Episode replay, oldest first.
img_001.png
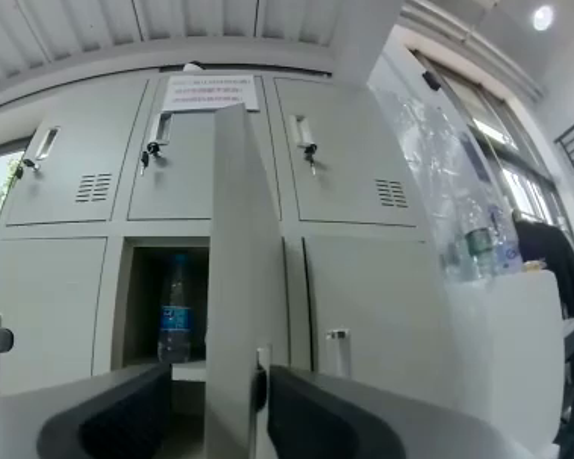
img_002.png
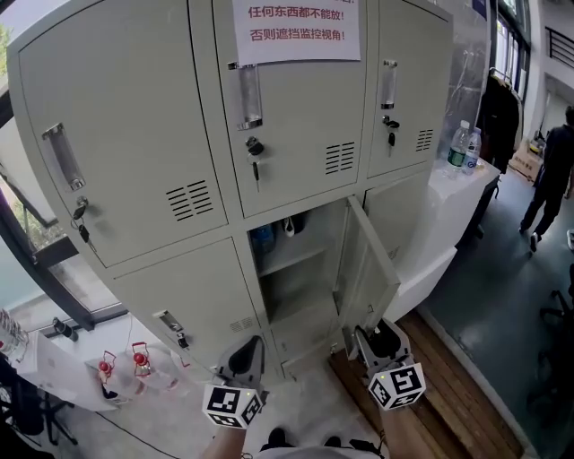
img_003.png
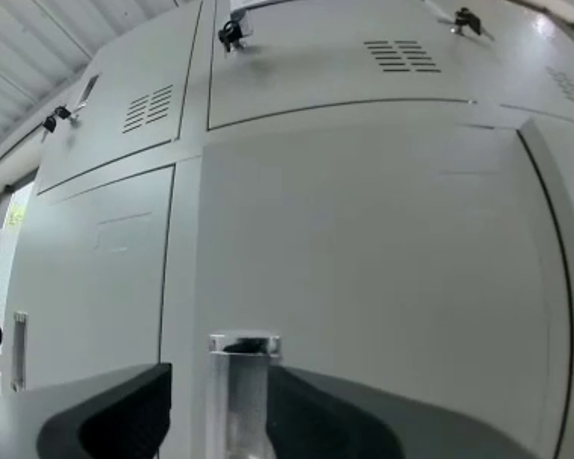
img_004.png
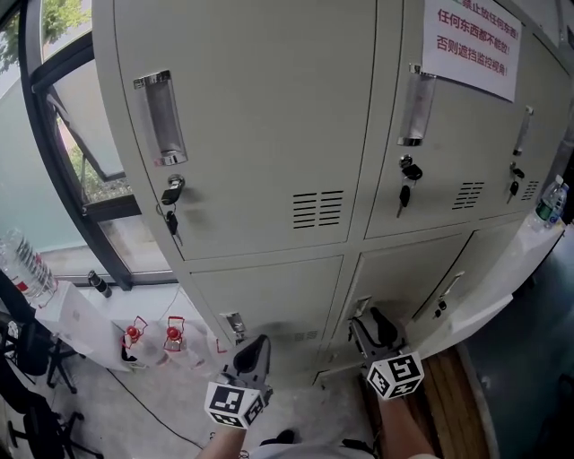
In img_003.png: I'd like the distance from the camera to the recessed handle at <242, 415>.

By my estimate, the recessed handle at <242, 415> is 11.3 cm from the camera.

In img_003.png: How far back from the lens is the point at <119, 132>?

The depth of the point at <119, 132> is 22.0 cm.

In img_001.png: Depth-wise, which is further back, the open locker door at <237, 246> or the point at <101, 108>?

Checking the open locker door at <237, 246> against the point at <101, 108>, the farther from the camera turns out to be the point at <101, 108>.

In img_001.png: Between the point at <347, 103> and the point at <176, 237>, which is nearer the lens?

Depth-wise, of the point at <176, 237> and the point at <347, 103>, the nearer is the point at <176, 237>.

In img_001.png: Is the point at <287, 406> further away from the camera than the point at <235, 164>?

no

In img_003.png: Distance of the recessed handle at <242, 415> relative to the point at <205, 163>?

From the point at <205, 163> to the recessed handle at <242, 415> it is 19.2 cm.

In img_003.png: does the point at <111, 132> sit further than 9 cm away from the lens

yes

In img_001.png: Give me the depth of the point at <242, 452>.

Seen from the camera, the point at <242, 452> lies at a depth of 8.2 cm.

